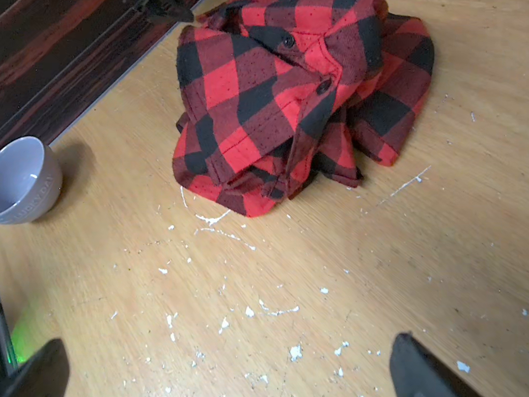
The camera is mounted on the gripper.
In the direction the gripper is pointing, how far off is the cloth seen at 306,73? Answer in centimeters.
19.4
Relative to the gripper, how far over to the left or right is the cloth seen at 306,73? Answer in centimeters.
right by 6.9
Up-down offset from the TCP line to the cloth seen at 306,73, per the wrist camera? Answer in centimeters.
up by 3.1
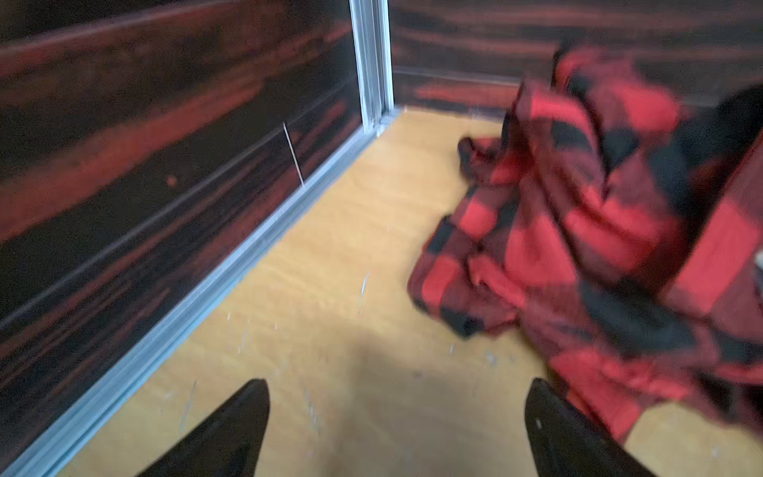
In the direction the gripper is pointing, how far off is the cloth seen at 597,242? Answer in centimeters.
6.6
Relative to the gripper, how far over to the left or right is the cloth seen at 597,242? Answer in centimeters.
right by 11.5
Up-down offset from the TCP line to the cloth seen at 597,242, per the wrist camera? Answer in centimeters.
up by 2.1
